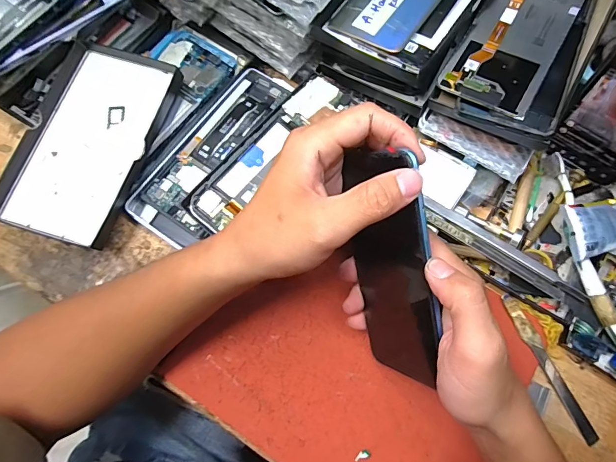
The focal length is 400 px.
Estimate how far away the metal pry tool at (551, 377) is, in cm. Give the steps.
Edge pixels: (506, 297), (596, 444)
True span across the view ≈ 14.0 cm
Apparent span = √((596 - 506)² + (444 - 297)²) = 172 px
Depth = focal length × true span / apparent span = 400 × 14.0 / 172 = 32.6 cm
